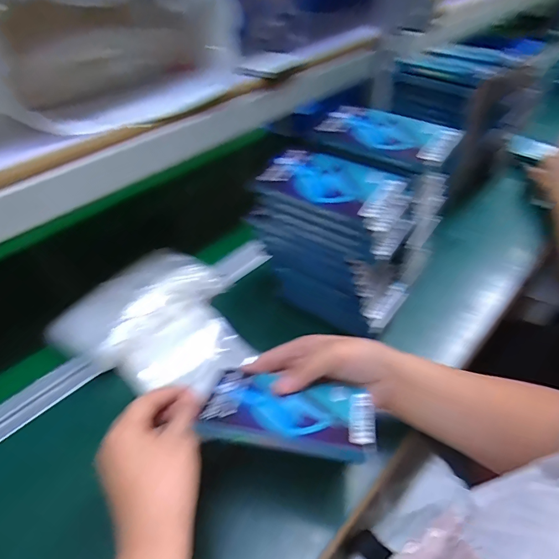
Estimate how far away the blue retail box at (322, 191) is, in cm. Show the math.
Opposite edges: (261, 173), (409, 205)
True size ≈ 15.2 cm
Size in pixels = √((409 − 261)² + (205 − 173)²) = 151 px
Focal length ≈ 380 px
Distance = focal length × true size / size in pixels = 380 × 15.2 / 151 = 38.3 cm
